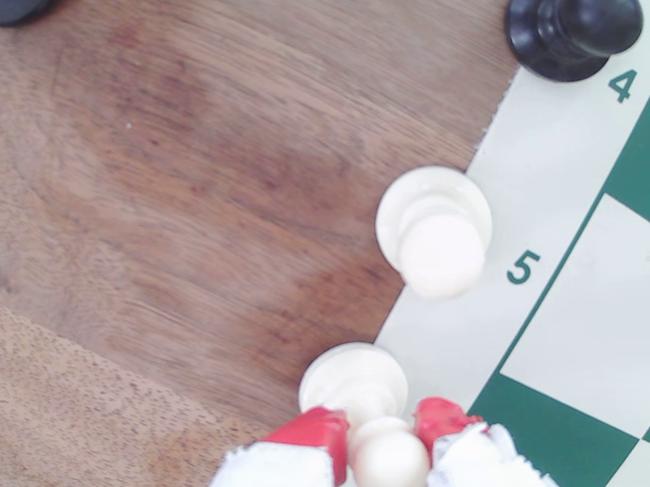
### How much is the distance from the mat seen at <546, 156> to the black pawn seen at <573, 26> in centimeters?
3.4

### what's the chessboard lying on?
It's lying on a wooden surface.

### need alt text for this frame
Red-tipped gripper fingers around a white chess piece at the edge of a chessboard.

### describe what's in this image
A close-up from above of a gripper with red-tipped fingers at a white chess piece, with another white piece and a black one near the edge of a green and white chessboard on a wooden surface.

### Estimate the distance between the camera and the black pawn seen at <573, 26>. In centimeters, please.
8.1

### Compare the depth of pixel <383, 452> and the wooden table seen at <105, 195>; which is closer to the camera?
pixel <383, 452>

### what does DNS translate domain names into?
IP addresses

